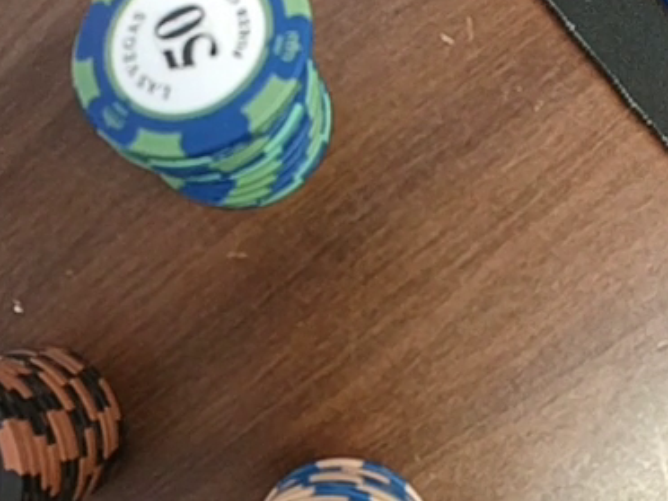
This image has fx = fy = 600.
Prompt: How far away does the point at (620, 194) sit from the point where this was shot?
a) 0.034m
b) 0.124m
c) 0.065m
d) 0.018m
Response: b)

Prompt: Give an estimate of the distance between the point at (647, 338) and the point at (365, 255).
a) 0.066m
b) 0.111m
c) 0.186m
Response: a)

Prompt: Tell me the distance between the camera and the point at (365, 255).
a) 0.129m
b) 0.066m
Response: a)

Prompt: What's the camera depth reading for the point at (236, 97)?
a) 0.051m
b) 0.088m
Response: b)

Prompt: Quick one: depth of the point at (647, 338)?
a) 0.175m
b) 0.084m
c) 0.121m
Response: c)

